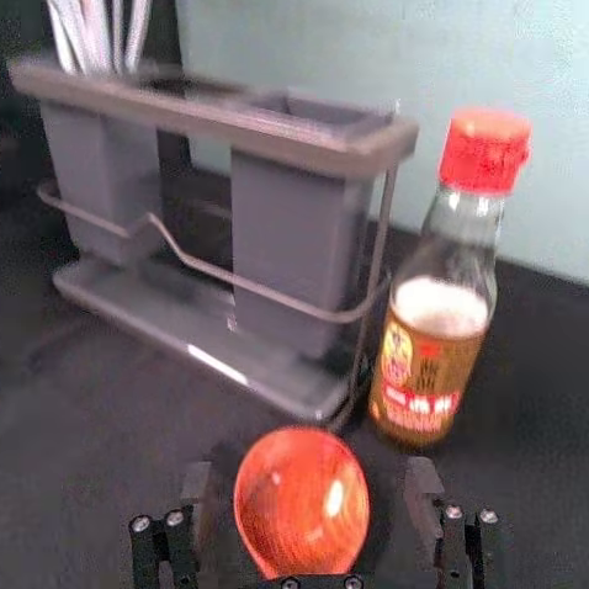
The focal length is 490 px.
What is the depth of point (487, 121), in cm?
18.5
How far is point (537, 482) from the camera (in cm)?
25.4
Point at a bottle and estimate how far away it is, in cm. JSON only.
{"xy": [442, 296], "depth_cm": 21.0}
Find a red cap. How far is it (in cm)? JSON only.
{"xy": [487, 150], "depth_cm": 17.5}
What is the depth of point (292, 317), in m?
0.26
